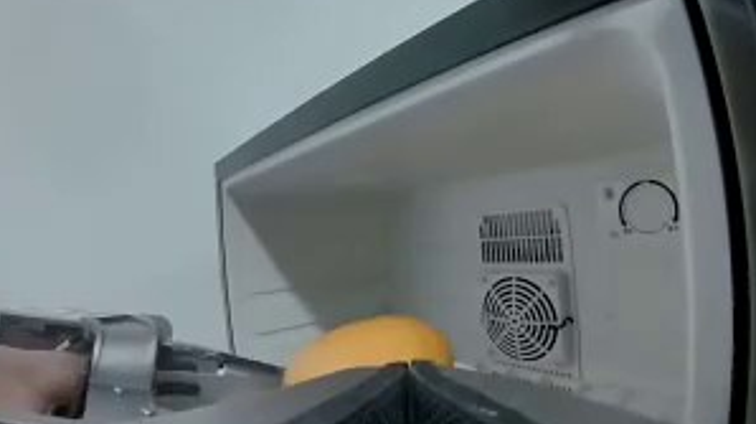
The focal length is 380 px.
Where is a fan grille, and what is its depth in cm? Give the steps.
Location: (526, 323)
Opposite edges: (488, 287), (551, 350)
Span in pixels = sqrt((551 - 488)**2 + (350 - 287)**2) = 89 px
True span ~ 7.8 cm
Distance from the camera = focal length * true span / span in pixels = 380 * 7.8 / 89 = 33.3 cm
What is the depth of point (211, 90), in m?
0.610
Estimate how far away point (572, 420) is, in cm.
7.4
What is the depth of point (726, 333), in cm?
6.3
